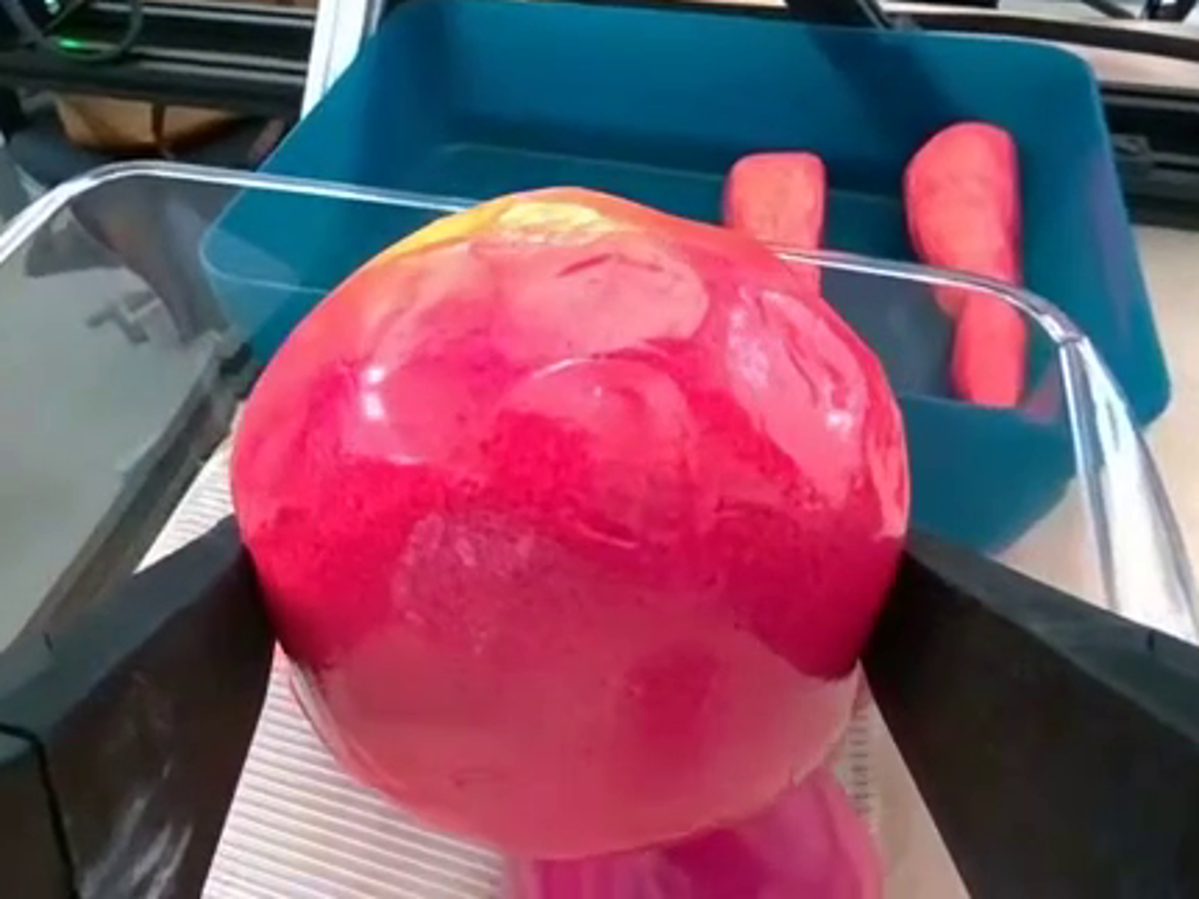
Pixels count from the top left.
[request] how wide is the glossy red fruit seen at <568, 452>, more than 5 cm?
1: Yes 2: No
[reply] 1
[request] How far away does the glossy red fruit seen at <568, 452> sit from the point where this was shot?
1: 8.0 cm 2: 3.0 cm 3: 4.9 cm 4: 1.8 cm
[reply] 1
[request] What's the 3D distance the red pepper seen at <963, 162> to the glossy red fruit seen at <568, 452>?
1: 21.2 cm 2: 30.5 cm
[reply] 2
